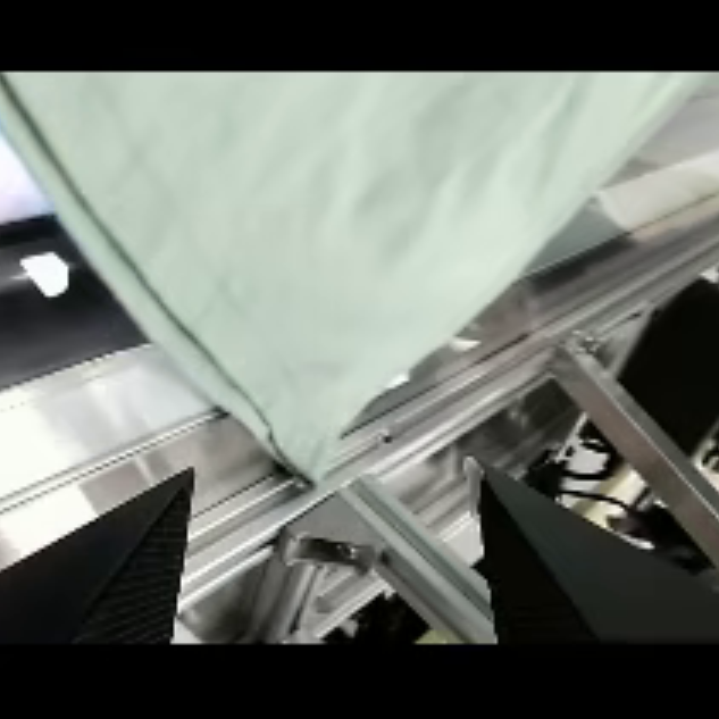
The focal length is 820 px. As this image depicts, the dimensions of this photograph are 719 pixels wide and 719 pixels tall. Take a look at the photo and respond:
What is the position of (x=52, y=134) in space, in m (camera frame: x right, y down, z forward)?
(-0.060, -0.044, 0.158)

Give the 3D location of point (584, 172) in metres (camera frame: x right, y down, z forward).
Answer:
(0.097, -0.081, 0.357)

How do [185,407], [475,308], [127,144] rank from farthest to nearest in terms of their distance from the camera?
[475,308]
[185,407]
[127,144]

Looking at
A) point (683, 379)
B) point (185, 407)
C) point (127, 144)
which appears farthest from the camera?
point (683, 379)

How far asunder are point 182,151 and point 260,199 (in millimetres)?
33

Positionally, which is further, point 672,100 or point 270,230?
point 672,100

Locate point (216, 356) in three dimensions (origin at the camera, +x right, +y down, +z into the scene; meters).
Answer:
(-0.043, -0.001, 0.244)

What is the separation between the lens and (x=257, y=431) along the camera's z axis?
28.6 cm

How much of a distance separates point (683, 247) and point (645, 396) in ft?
0.361

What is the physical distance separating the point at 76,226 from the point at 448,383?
24.4cm

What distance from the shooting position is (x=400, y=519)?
0.321m

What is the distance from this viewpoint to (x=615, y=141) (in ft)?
1.184

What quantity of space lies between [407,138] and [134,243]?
0.094 meters

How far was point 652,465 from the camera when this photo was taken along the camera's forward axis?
39.6 centimetres

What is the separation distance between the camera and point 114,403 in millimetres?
225

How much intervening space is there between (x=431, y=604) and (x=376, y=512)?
42mm

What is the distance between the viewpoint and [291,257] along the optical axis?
240 millimetres

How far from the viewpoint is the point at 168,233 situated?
0.648ft

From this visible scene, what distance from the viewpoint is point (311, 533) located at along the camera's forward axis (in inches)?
12.54

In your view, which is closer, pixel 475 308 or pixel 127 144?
pixel 127 144

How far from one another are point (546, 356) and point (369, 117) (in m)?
0.253

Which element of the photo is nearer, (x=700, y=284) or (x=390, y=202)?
(x=390, y=202)

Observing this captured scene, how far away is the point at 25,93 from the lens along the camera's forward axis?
0.489 ft
